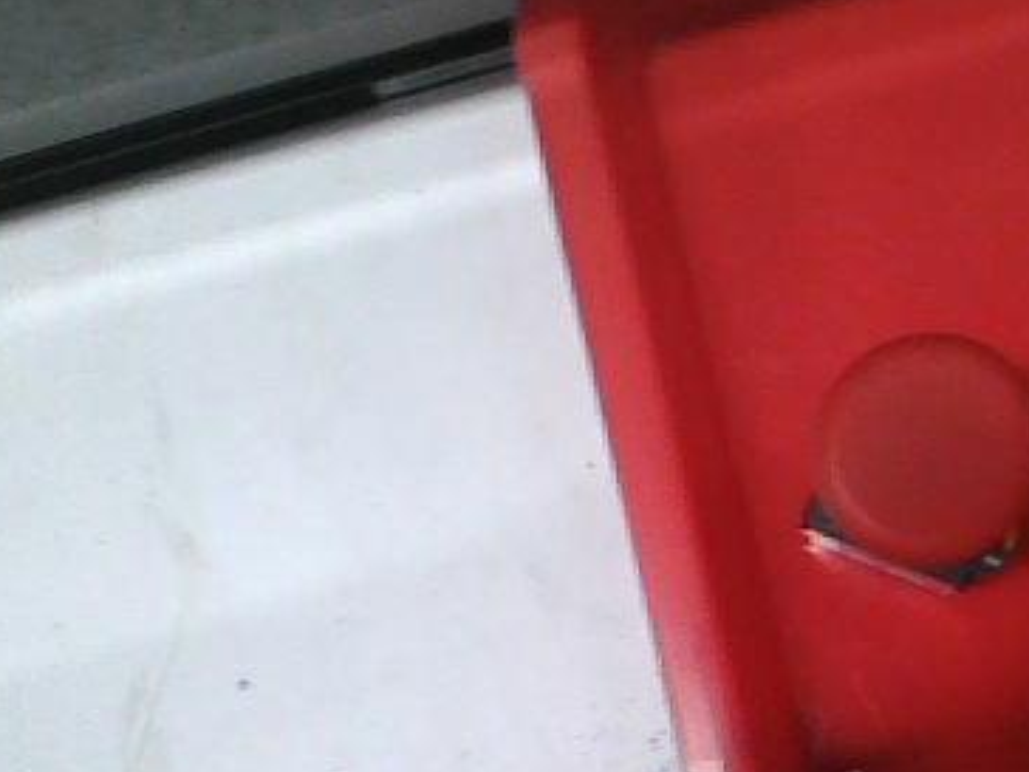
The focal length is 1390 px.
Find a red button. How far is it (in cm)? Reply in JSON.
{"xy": [931, 434], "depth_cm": 22.2}
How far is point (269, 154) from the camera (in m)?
0.32
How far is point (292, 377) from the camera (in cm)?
31.1
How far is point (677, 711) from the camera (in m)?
0.27
